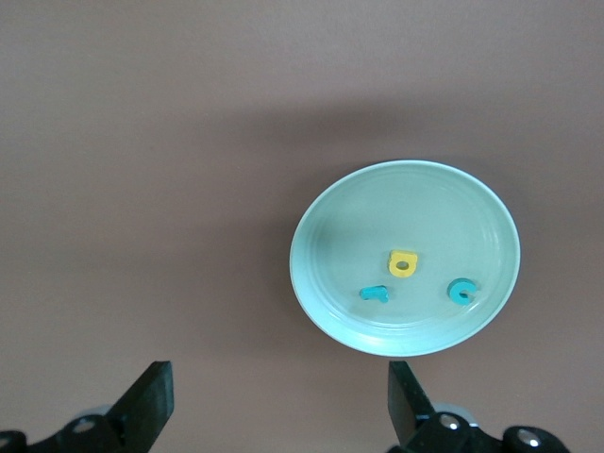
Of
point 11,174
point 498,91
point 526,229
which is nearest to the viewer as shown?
point 498,91

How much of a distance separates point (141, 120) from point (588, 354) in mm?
490

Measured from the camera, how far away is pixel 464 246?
1.083ft

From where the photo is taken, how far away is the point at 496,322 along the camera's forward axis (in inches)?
14.43

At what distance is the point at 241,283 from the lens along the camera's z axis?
379mm

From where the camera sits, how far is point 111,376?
457 mm

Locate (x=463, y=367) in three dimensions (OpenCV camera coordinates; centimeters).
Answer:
(17.2, 14.9, 39.4)

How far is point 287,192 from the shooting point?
33.2cm

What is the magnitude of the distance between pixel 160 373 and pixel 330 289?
0.24m

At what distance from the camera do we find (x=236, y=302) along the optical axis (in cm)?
38.9

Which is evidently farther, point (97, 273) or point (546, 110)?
point (97, 273)

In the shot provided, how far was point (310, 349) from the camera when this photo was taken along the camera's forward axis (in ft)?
1.33

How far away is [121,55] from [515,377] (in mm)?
494

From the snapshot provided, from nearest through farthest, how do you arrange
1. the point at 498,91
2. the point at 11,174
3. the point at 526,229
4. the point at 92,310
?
1. the point at 498,91
2. the point at 526,229
3. the point at 11,174
4. the point at 92,310

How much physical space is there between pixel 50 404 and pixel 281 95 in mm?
513

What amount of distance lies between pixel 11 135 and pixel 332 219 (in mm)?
307

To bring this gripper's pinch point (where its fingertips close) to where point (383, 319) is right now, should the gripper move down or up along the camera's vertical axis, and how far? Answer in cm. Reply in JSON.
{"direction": "down", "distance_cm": 2.8}

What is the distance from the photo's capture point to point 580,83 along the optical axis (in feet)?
0.89

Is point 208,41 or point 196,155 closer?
point 208,41

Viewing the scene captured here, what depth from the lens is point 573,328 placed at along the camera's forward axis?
1.182 ft

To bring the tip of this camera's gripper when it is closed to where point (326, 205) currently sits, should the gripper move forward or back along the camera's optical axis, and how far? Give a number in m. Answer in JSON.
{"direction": "forward", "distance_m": 0.151}

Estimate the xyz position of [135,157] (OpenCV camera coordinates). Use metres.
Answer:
(-0.155, -0.067, 0.333)

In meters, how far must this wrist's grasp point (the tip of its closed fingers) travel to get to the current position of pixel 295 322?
0.23

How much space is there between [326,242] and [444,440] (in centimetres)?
25.0

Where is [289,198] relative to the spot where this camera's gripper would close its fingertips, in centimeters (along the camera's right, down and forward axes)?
(-0.4, -9.1, 17.0)

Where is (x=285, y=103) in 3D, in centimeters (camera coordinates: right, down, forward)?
(-1.6, -10.5, 30.0)
